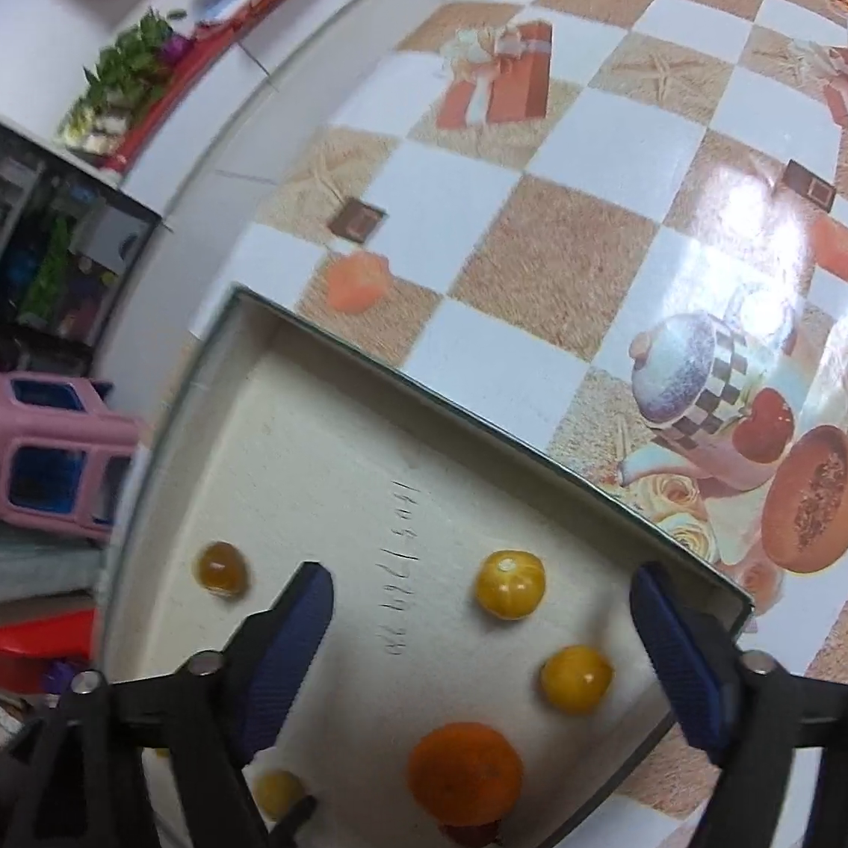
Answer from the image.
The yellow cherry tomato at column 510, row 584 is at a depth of 5 in.
